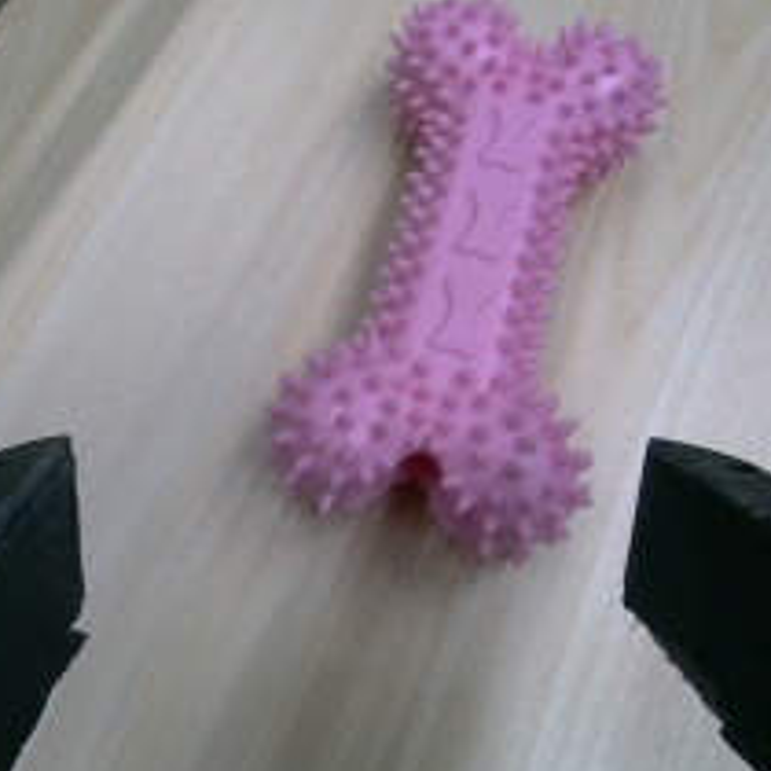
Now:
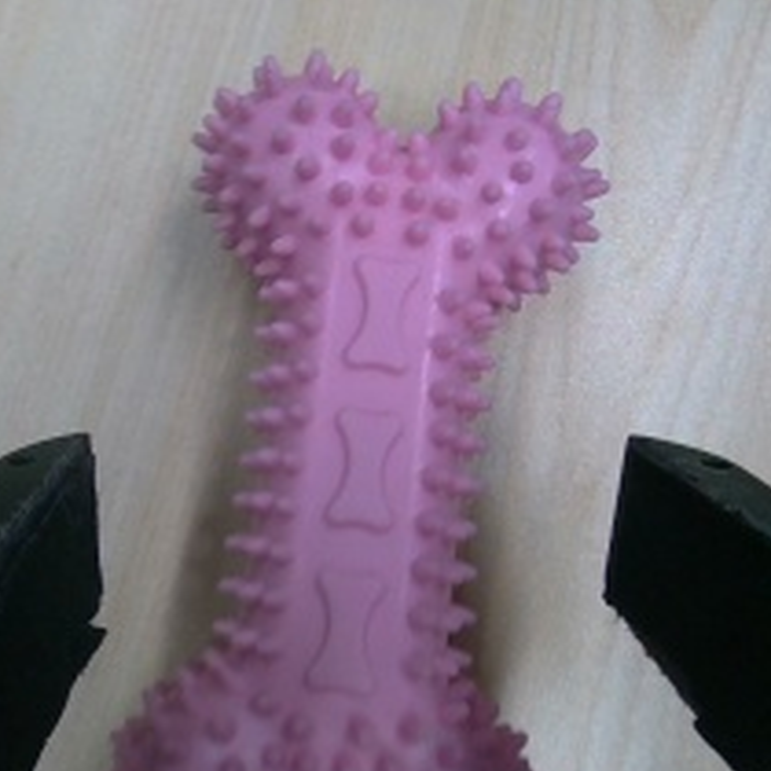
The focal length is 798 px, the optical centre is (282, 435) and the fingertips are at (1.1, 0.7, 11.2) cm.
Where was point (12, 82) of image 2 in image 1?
[254, 16]
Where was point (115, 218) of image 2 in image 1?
[313, 105]
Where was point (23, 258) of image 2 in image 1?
[244, 119]
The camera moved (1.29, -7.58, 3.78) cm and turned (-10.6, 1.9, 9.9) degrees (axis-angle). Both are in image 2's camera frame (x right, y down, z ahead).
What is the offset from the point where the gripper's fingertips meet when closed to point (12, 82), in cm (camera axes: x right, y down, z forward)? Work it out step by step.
Match in image 1: (254, 16)
Lens distortion: small
Without the rotation = (254, 16) rotated by (10.6, -1.9, -9.9) degrees = (127, -181)
Shift in y = -181 - 82 = -263 px
Pixels from centre = -181 - 435 = -616 px
Depth = (focal length · move down - pixels from centre · move ahead) / shift = (798 · (-7.58) - (-616) · 3.78) / (-263) = (-6048.84 - (-2328.48)) / (-263) = -3720.36 / (-263) = 14.1 cm
Right of the camera = (x - centre x) · depth / focal length = (12 - 282) · 14.1 / 798 = -4.8 cm
Down from the camera = (y - centre y) · depth / focal length = (82 - 435) · 14.1 / 798 = -6.2 cm
From the fingertips = (right, down, depth) - fingertips = (-4.8, -6.2, 14.1) - (1.1, 0.7, 11.2) = (-5.9, -6.9, 2.9) cm
If I closed now, would that point be between the fingertips? no
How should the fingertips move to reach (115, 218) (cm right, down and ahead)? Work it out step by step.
Match in image 1: (313, 105)
Lens distortion: small
Without the rotation = (313, 105) rotated by (10.6, -1.9, -9.9) degrees = (212, -82)
Shift in y = -82 - 218 = -300 px
Pixels from centre = -82 - 435 = -517 px
Depth = (focal length · move down - pixels from centre · move ahead) / shift = (798 · (-7.58) - (-517) · 3.78) / (-300) = (-6048.84 - (-1954.26)) / (-300) = -4094.58 / (-300) = 13.6 cm
Right of the camera = (x - centre x) · depth / focal length = (115 - 282) · 13.6 / 798 = -2.8 cm
Down from the camera = (y - centre y) · depth / focal length = (218 - 435) · 13.6 / 798 = -3.7 cm
From the fingertips = (right, down, depth) - fingertips = (-2.8, -3.7, 13.6) - (1.1, 0.7, 11.2) = (-3.9, -4.4, 2.4) cm
If I closed now, would that point be between the fingertips? no
